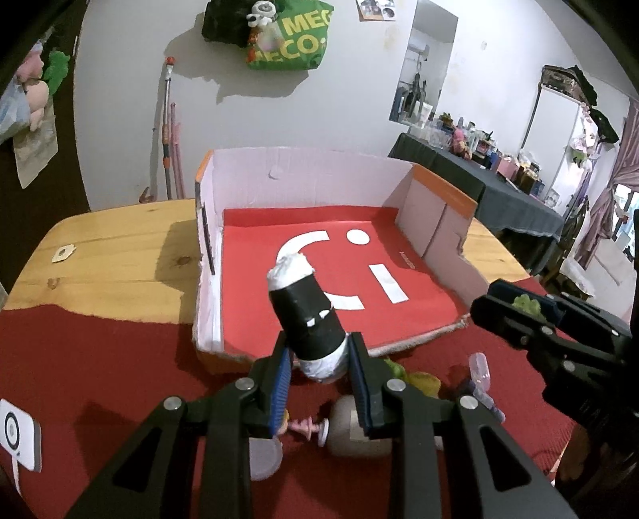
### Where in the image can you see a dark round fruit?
not visible

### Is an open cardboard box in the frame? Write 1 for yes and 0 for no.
1

